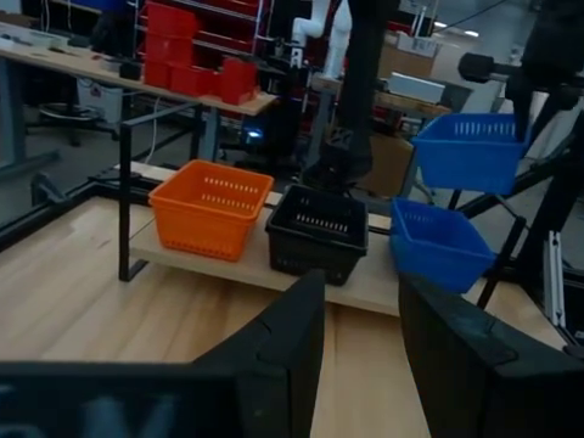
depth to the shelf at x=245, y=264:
45.9 centimetres
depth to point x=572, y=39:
35.5 centimetres
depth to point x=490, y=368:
5.6 centimetres
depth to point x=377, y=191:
257.0 centimetres
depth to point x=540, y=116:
40.2 centimetres
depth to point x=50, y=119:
339.1 centimetres
